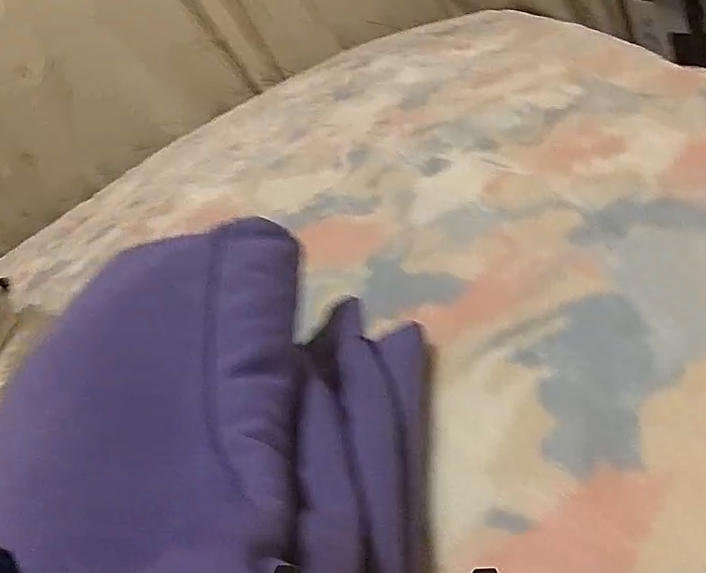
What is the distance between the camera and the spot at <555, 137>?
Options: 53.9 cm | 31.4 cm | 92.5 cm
53.9 cm

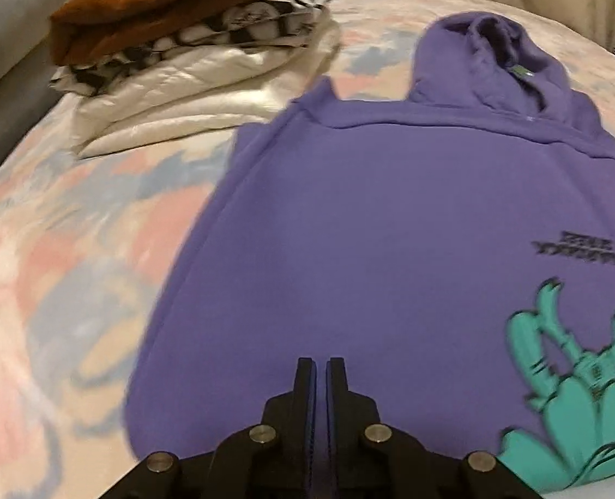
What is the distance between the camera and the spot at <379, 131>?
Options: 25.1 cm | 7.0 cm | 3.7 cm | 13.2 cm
25.1 cm

